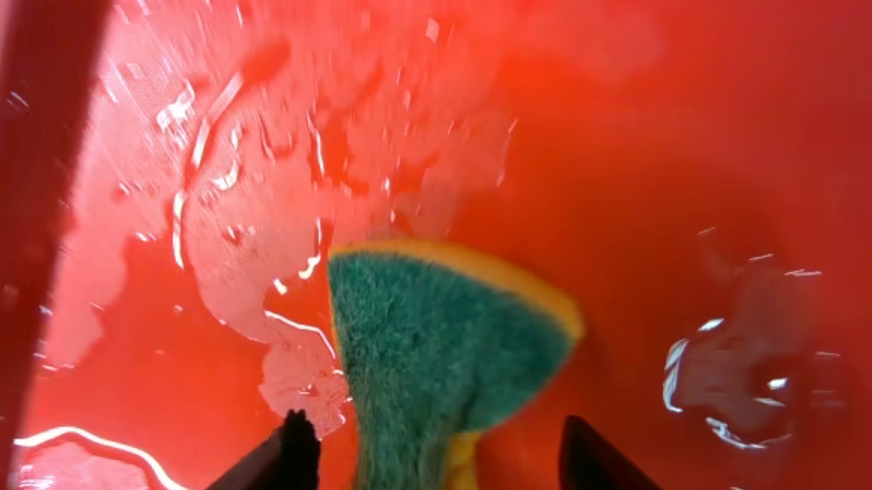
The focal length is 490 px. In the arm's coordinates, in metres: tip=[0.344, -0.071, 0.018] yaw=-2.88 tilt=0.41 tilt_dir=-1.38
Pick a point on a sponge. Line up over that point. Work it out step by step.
Sponge: pixel (459, 331)
Going straight down, the gripper lands at: (433, 444)
Error right in the picture ≈ 0.005 m
Error up in the picture ≈ 0.023 m
Picture right, in the arm's axes = (cos(yaw), sin(yaw)) = (cos(-2.88), sin(-2.88)) = (-0.966, -0.259)
Picture up, in the arm's axes = (-sin(yaw), cos(yaw)) = (0.259, -0.966)
Move = error right × picture right + error up × picture up = 0.005 × (-0.966, -0.259) + 0.023 × (0.259, -0.966) = (0.001, -0.024) m
New position = tip + move = (0.344, -0.071) + (0.001, -0.024) = (0.345, -0.095) m
Length of the move = √(0.001² + (-0.024)²) = 0.024 m
Lined up before moving (within 0.02 m)? 0.024 ≥ 0.02, so no
